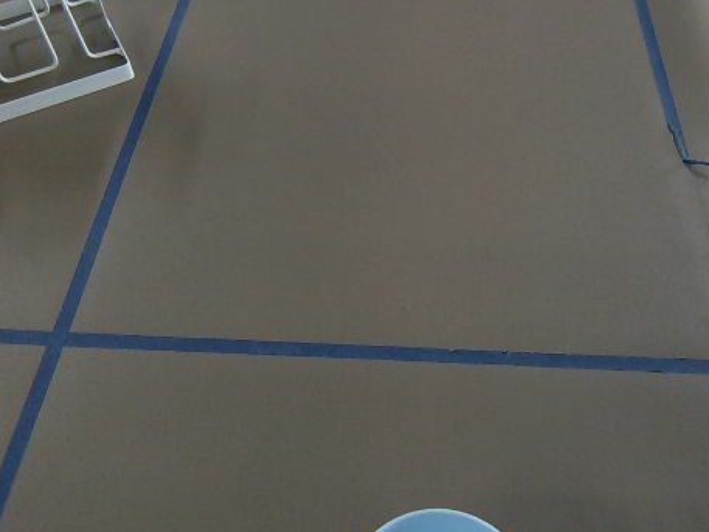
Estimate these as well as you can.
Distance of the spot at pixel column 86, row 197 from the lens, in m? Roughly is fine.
Estimated at 0.51 meters.
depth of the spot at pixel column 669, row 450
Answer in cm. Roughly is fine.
Close to 38 centimeters.
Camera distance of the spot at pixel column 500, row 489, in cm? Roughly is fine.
It's roughly 37 centimeters from the lens.
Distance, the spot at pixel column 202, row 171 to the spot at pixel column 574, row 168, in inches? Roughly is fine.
approx 10 inches
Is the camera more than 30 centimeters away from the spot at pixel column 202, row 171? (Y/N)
Y
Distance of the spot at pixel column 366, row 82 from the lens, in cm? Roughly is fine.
Roughly 57 centimeters from the viewpoint.
